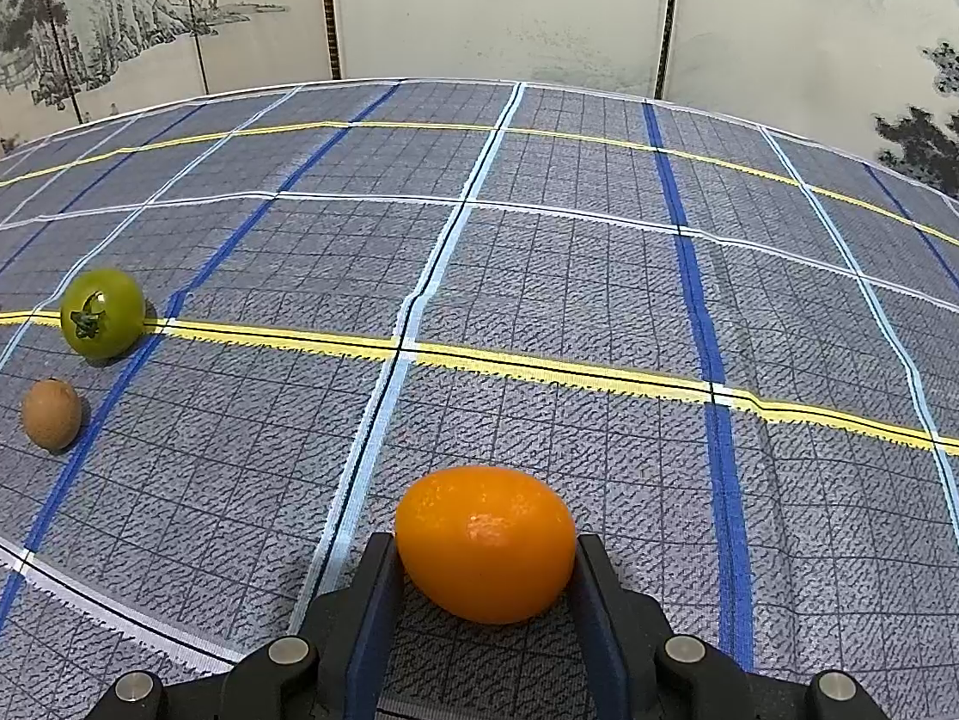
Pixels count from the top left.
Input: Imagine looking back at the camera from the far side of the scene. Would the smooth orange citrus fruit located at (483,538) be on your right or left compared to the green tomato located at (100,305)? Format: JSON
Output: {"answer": "left"}
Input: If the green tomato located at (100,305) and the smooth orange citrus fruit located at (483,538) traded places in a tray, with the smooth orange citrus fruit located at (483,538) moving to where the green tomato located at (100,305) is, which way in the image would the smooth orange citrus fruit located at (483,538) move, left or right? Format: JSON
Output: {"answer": "left"}
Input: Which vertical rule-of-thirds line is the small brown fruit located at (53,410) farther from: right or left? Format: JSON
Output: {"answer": "right"}
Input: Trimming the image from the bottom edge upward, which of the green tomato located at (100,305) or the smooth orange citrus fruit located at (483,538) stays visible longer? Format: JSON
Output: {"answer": "the green tomato"}
